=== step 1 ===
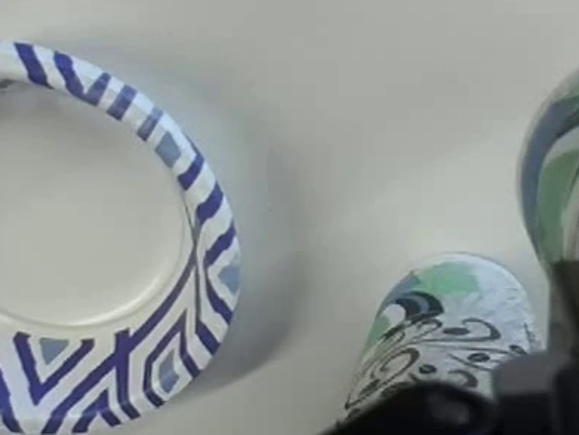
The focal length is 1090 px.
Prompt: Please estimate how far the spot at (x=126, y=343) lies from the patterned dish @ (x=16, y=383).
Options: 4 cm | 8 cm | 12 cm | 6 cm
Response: 4 cm

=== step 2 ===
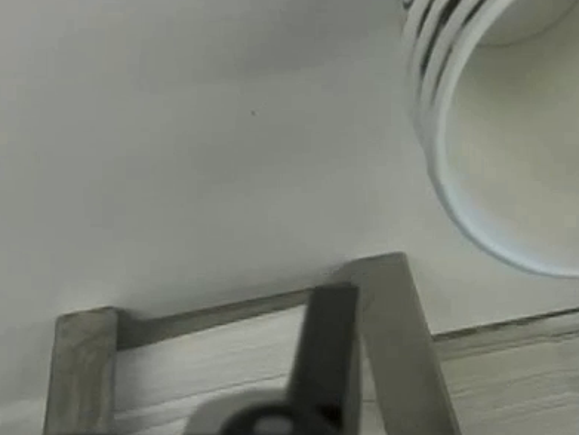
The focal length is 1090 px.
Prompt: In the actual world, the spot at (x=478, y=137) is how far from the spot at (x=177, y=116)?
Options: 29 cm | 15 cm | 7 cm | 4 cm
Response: 15 cm

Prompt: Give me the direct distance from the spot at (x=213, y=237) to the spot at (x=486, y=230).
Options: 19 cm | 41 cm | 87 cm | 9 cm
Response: 19 cm

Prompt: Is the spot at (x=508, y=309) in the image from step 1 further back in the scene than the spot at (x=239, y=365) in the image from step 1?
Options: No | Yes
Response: No

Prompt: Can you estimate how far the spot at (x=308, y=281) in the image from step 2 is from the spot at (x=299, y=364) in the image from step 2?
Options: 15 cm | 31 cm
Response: 31 cm

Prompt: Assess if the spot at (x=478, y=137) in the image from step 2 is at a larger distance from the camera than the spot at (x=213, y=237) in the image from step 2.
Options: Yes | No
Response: No

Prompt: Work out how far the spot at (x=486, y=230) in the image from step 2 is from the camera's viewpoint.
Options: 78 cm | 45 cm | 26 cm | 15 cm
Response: 26 cm

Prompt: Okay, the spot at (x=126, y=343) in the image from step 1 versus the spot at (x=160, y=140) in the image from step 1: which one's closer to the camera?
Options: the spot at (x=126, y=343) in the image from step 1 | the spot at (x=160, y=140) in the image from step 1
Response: the spot at (x=160, y=140) in the image from step 1

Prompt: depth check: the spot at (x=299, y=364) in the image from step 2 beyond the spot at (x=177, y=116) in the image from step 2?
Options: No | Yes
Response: No

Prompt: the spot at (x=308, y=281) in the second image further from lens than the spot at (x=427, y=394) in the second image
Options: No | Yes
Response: Yes

